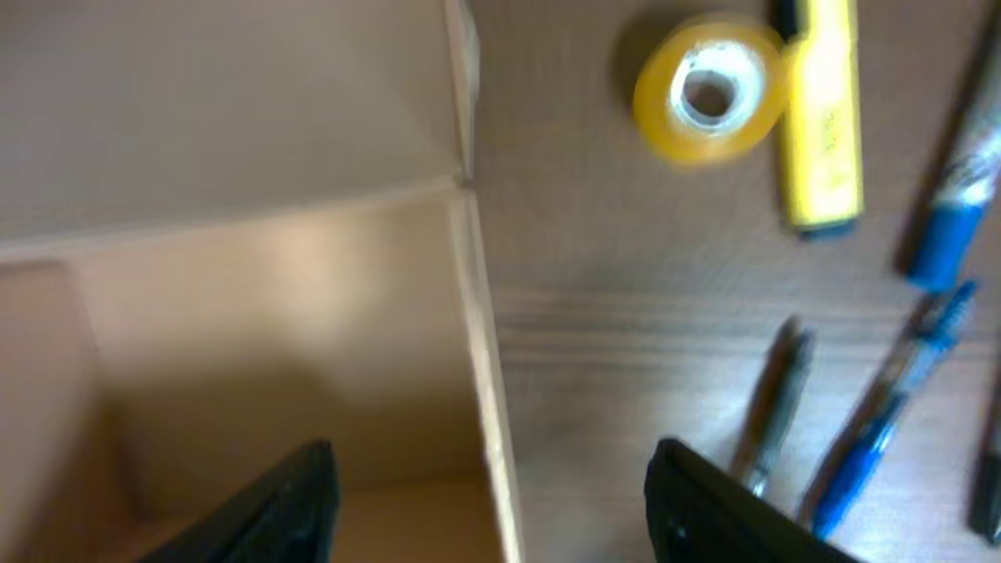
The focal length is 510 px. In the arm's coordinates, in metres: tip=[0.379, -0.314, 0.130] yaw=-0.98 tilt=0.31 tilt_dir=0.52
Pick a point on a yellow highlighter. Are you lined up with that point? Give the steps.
Yellow highlighter: at (821, 149)
Going straight down, the gripper lands at: (496, 311)
Gap right in the picture ≈ 0.135 m
Gap up in the picture ≈ 0.072 m
Picture right, in the arm's axes = (cos(yaw), sin(yaw)) = (cos(-0.98), sin(-0.98)) = (0.557, -0.830)
Picture up, in the arm's axes = (-sin(yaw), cos(yaw)) = (0.830, 0.557)
Move = gap right × picture right + gap up × picture up = 0.135 × (0.557, -0.830) + 0.072 × (0.830, 0.557) = (0.135, -0.072) m
Goal = tip + move = (0.379, -0.314) + (0.135, -0.072) = (0.514, -0.386) m
Length of the move = √(0.135² + (-0.072)²) = 0.153 m
Lined up (within 0.02 m)? 0.153 ≥ 0.02, so no
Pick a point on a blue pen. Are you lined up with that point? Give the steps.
Blue pen: at (932, 341)
Going straight down, the gripper lands at: (496, 311)
Gap right in the picture ≈ 0.204 m
Gap up in the picture ≈ -0.012 m
Picture right, in the arm's axes = (cos(yaw), sin(yaw)) = (cos(-0.98), sin(-0.98)) = (0.557, -0.830)
Picture up, in the arm's axes = (-sin(yaw), cos(yaw)) = (0.830, 0.557)
Move = gap right × picture right + gap up × picture up = 0.204 × (0.557, -0.830) + (-0.012) × (0.830, 0.557) = (0.104, -0.176) m
Goal = tip + move = (0.379, -0.314) + (0.104, -0.176) = (0.483, -0.490) m
Length of the move = √(0.104² + (-0.176)²) = 0.204 m
Lined up (within 0.02 m)? 0.204 ≥ 0.02, so no
